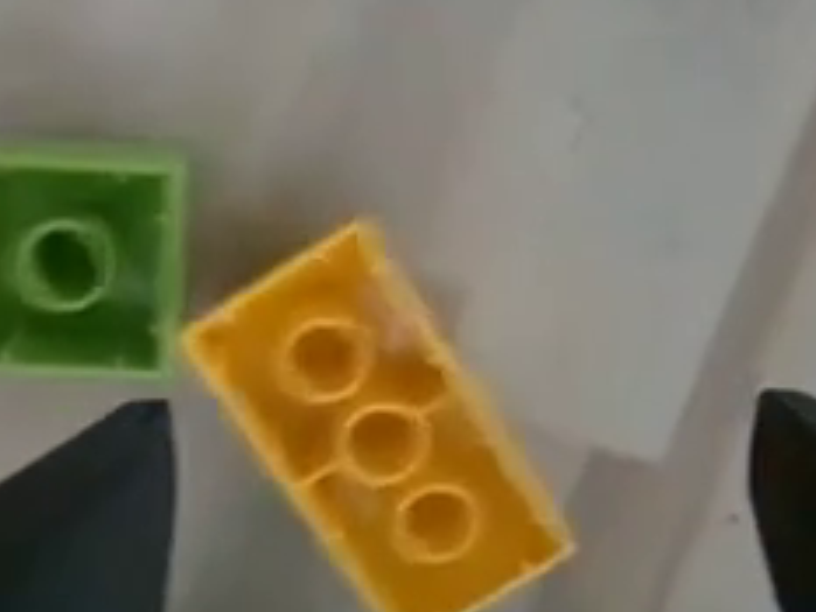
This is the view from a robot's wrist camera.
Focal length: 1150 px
1. Which direction, right or left, gets the green block at 68,257 over to the yellow block at 383,477? Return JSON.
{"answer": "right"}
2. The green block at 68,257 stays where it is. Does the yellow block at 383,477 need to move up or down in the image to get there? Return JSON.
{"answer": "up"}
3. Is the yellow block at 383,477 wider than 0.7 in in width? Return JSON.
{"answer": true}
